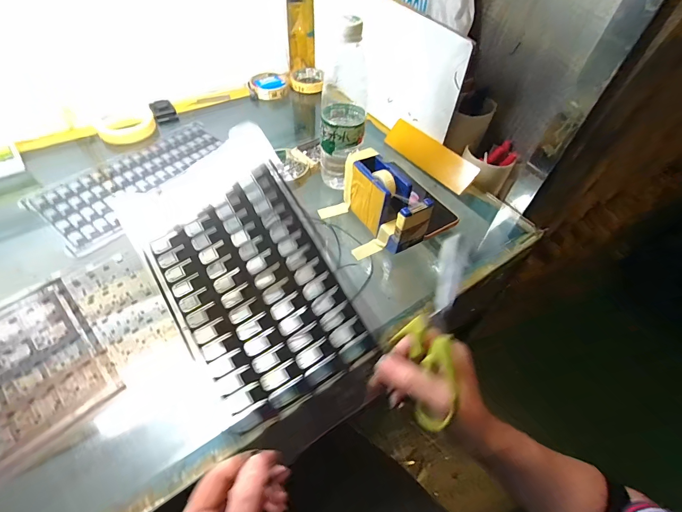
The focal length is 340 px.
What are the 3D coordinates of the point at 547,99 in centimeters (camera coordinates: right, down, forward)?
(30.5, -23.2, 49.6)

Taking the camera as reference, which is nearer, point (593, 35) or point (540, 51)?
point (593, 35)

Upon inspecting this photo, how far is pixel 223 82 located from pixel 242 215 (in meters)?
0.62

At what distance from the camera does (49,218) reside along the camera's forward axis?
1.539 ft

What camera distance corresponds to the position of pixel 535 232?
50.6 cm

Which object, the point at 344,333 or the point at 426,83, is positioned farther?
the point at 426,83

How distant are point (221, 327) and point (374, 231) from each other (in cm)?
24.7

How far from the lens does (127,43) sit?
27.06 inches

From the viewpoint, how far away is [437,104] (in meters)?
0.55

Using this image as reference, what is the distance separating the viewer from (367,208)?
467 mm

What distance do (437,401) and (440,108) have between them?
0.46m

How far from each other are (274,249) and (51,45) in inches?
26.80

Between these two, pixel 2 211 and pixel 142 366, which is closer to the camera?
pixel 142 366

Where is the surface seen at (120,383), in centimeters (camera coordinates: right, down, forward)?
(-21.9, 12.6, 33.2)

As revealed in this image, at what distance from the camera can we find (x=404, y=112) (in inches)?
24.48

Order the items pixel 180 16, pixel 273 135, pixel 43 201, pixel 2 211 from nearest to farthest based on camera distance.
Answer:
pixel 43 201 → pixel 2 211 → pixel 180 16 → pixel 273 135

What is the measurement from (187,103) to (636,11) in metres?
0.74

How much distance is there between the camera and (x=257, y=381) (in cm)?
29.2

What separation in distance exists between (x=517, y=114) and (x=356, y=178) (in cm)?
33.0

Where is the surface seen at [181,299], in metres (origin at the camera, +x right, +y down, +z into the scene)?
(-0.149, 0.041, 0.313)

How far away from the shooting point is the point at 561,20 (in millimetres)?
468

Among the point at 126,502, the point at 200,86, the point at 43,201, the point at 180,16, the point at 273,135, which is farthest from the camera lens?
the point at 273,135

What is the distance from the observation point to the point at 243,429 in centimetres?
27.1
